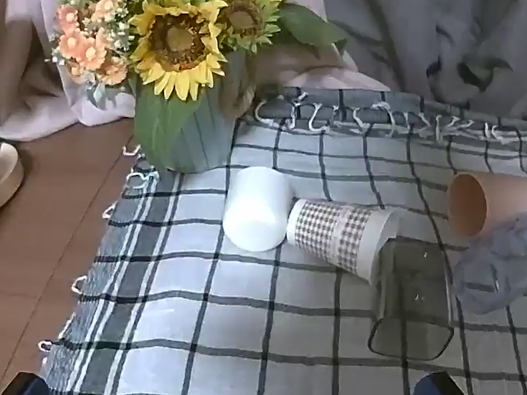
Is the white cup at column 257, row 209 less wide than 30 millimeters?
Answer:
no
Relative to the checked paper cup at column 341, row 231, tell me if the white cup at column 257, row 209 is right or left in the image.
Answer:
left
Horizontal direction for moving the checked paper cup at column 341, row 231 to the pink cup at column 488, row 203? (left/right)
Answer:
right
